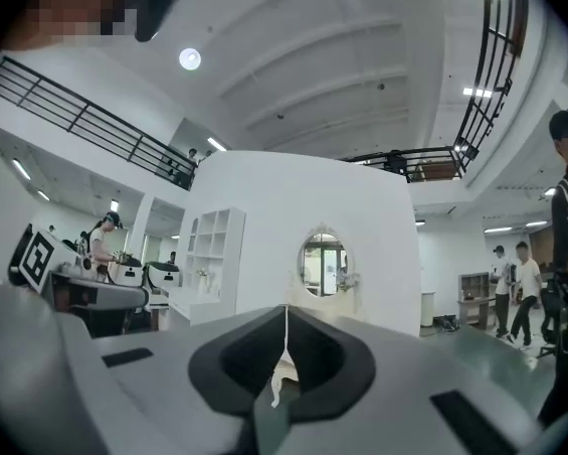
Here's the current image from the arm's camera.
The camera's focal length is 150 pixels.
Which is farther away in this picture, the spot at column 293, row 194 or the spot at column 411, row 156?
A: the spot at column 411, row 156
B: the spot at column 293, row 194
A
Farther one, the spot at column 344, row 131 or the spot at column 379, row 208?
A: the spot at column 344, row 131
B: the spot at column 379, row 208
A
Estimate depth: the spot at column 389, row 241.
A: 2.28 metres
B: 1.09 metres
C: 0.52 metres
B
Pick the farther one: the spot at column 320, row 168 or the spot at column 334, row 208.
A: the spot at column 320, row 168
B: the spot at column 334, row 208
A
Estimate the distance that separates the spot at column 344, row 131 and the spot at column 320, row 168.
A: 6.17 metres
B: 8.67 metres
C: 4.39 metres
C
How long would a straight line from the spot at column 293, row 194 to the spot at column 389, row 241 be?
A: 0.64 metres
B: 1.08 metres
B
